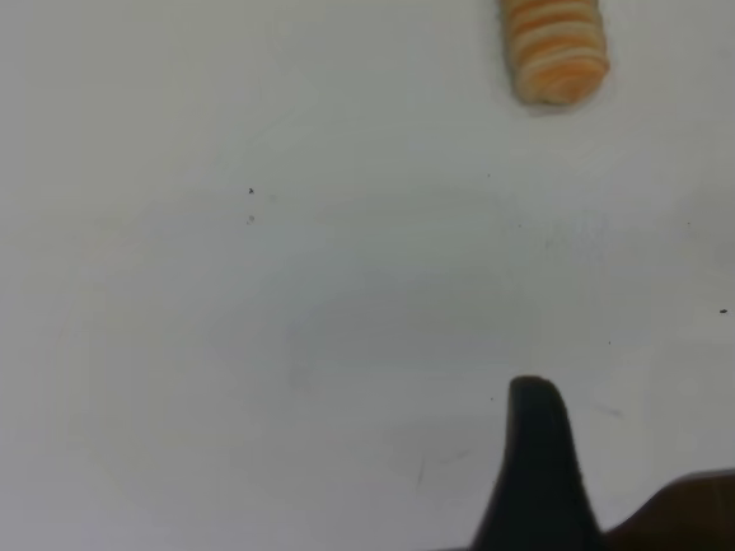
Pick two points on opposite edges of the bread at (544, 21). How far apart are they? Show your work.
Real size ≈ 6.9 cm
Endpoints: (501, 26), (602, 16)
Size in the image = √((602 − 501)² + (26 − 16)²) = 101 px
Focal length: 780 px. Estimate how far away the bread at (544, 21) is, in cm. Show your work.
Distance from the camera = focal length × real size / size in the image = 780 × 6.9 / 101 = 53.3 cm
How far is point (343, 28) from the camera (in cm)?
56.4
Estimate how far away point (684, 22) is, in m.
0.552
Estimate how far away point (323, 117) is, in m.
0.529
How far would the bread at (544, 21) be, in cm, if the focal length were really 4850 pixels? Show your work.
Distance from the camera = focal length × real size / size in the image = 4850 × 6.9 / 101 = 331.3 cm
